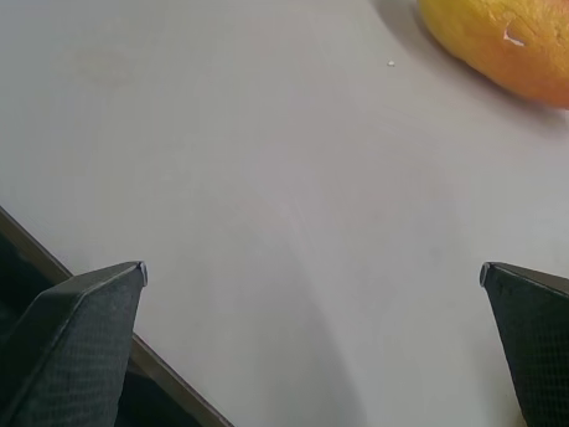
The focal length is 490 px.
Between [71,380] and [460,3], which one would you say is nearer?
[71,380]

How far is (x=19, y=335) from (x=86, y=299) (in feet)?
0.036

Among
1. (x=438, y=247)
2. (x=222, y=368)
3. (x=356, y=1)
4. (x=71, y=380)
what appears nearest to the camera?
(x=71, y=380)

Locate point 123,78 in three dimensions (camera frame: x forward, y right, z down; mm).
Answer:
(188, -61, -51)

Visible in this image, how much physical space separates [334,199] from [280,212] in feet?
0.078

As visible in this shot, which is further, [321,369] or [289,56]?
[289,56]

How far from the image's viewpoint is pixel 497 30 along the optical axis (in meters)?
0.218

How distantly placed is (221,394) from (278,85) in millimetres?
132

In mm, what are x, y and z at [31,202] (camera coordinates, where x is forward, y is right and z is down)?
(147, -77, -3)

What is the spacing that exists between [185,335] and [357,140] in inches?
4.37

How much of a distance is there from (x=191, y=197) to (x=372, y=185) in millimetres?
73

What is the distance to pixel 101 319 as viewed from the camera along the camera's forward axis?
78 mm

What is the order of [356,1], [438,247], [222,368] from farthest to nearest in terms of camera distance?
[356,1] > [438,247] > [222,368]

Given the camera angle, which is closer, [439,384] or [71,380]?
[71,380]

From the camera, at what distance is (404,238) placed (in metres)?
0.185

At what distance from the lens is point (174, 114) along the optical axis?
0.186 m

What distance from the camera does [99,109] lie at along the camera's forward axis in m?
0.176

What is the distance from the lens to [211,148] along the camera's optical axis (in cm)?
18.2

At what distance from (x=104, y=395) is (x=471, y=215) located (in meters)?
0.165

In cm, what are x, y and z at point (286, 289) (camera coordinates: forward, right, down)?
(15.8, 0.1, 2.5)

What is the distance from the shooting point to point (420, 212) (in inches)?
7.70

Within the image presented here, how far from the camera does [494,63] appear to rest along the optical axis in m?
0.228

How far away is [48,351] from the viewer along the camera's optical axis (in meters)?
0.061
